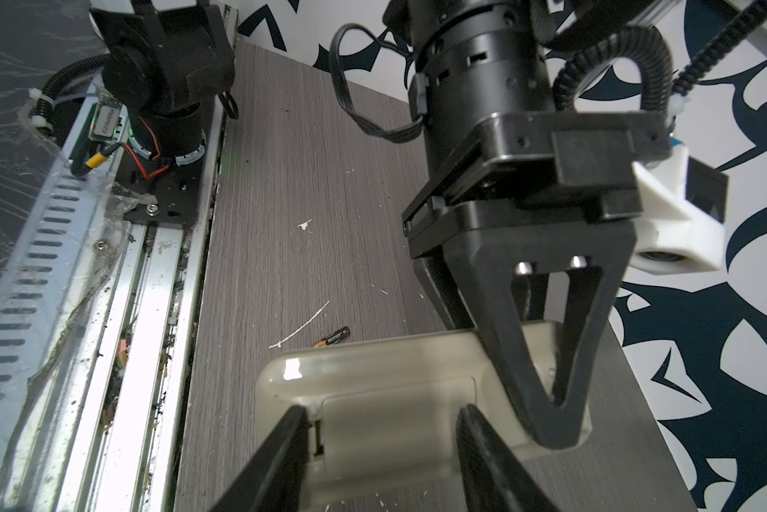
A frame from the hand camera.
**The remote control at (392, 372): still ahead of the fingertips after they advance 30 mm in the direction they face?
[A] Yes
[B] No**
B

